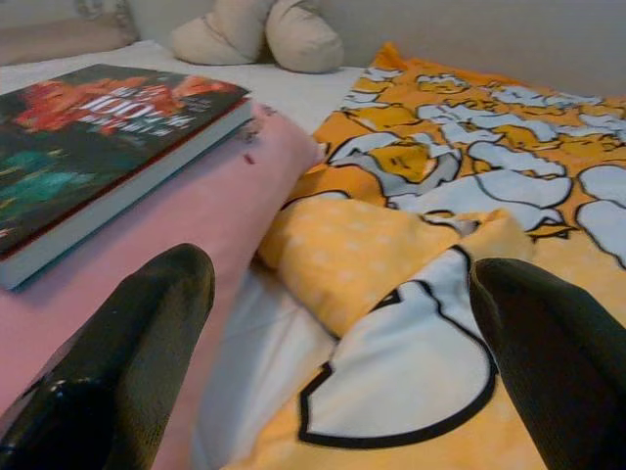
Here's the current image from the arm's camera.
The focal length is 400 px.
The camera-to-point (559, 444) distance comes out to 0.071 metres.
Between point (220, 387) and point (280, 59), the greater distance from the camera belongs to point (280, 59).
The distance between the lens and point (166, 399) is 0.076 metres.
